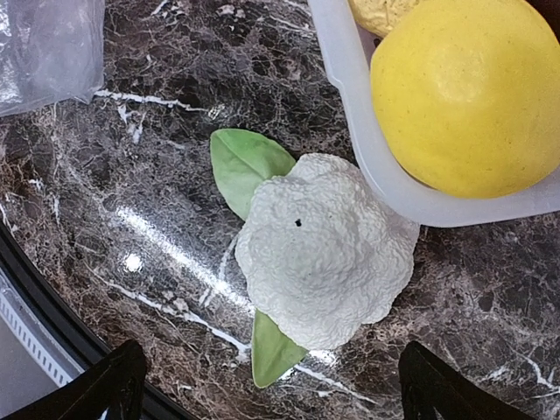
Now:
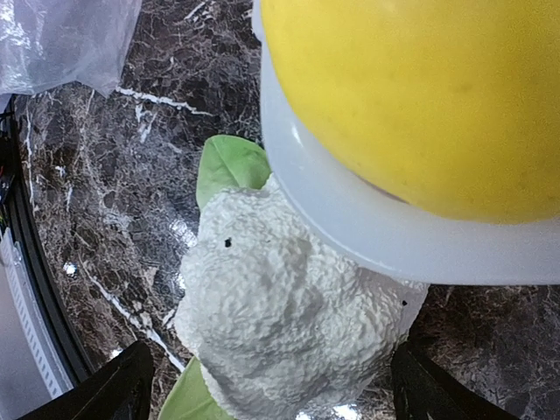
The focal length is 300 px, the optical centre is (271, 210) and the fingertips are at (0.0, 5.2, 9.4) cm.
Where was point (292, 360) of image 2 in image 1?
[359, 292]
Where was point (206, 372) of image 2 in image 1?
[288, 324]
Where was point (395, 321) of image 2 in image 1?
[411, 252]
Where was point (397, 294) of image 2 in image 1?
[407, 235]
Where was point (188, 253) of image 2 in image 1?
[252, 236]
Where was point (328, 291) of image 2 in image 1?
[373, 241]
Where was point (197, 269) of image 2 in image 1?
[271, 247]
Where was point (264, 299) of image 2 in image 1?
[341, 255]
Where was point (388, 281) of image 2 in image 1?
[400, 228]
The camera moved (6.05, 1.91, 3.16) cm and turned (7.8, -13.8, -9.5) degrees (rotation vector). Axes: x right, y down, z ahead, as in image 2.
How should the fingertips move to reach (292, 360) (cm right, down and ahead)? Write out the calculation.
Same point in image 1: (359, 292)
Lens distortion: large, but it mostly cancels out here
Without the rotation = (359, 292) rotated by (-7.8, 13.8, 9.5) degrees = (431, 372)
Disparity in x = 431 - 292 = 139 px
Pixels from centre = 431 - 271 = 160 px
Depth = (focal length * move right - pixels from centre * move ahead) / disparity = (300 * 6.05 - 160 * 3.16) / 139 = (1815 - 505.6) / 139 = 1309.4 / 139 = 9.4 cm
Right of the camera: about 0.7 cm
Down from the camera: about 5.2 cm
From the fingertips = (right, down, depth) - fingertips = (0.7, 5.2, 9.4) - (0.0, 5.2, 9.4) = (0.7, 0.0, 0.0) cm
Would the fingertips close on that exact spot? yes
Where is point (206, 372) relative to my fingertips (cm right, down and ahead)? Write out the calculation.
Same point in image 1: (288, 324)
Lens distortion: large, but it mostly cancels out here
Without the rotation = (288, 324) rotated by (-7.8, 13.8, 9.5) degrees = (341, 387)
Disparity in x = 341 - 206 = 135 px
Pixels from centre = 341 - 271 = 70 px
Depth = (focal length * move right - pixels from centre * move ahead) / disparity = (300 * 6.05 - 70 * 3.16) / 135 = (1815 - 221.2) / 135 = 1593.8 / 135 = 11.8 cm
Right of the camera: about -2.9 cm
Down from the camera: about 7.2 cm
From the fingertips = (right, down, depth) - fingertips = (-2.9, 7.2, 11.8) - (0.0, 5.2, 9.4) = (-2.9, 2.0, 2.4) cm
Would the fingertips close on that exact spot? no
